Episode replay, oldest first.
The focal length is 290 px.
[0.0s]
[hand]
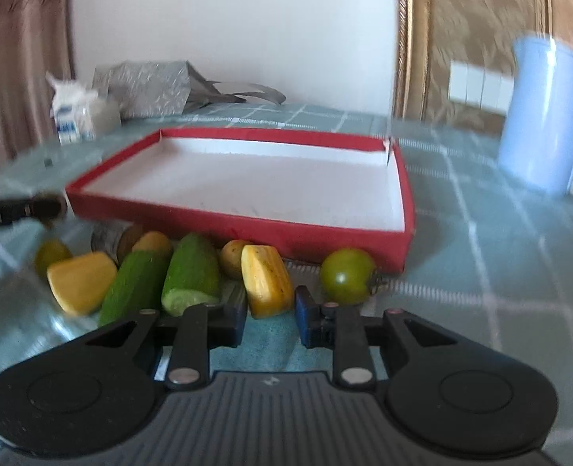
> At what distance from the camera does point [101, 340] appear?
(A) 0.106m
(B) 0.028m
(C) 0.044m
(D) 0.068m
(D)
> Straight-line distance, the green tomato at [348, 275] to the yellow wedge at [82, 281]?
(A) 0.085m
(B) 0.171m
(B)
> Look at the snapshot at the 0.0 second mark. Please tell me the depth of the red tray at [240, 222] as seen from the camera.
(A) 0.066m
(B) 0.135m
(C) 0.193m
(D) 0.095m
(C)
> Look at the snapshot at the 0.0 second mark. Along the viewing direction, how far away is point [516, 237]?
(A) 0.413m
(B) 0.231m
(B)
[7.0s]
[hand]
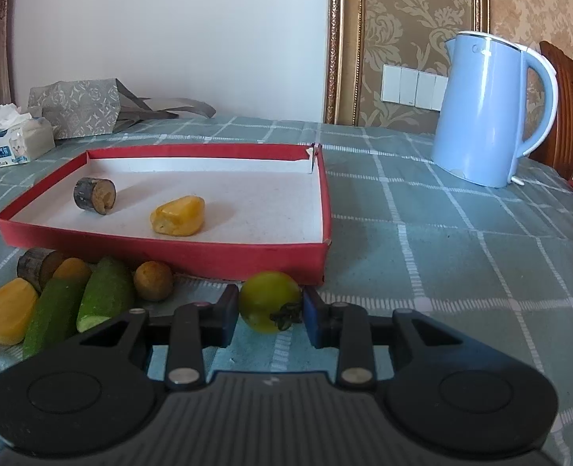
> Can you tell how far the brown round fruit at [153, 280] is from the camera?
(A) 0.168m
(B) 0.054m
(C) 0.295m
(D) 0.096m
(A)
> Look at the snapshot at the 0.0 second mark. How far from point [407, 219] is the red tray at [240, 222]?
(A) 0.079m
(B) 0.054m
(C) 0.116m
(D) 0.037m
(C)
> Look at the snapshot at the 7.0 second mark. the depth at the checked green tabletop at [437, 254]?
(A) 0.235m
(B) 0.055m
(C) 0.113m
(A)
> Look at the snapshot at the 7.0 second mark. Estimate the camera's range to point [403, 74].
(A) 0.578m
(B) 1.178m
(A)
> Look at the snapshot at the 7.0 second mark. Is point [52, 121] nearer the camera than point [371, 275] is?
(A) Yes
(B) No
(B)
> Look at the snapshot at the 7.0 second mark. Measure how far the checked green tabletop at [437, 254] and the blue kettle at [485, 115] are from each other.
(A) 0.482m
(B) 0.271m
(B)
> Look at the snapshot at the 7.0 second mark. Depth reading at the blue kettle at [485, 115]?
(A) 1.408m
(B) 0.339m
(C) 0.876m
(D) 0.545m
(B)
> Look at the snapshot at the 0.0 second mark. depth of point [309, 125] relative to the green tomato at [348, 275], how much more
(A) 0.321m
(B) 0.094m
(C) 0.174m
(A)
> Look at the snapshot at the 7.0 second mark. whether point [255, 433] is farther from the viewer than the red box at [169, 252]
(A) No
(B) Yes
(A)
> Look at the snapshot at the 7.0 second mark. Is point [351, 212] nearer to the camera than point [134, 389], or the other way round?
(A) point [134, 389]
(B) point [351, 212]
(A)
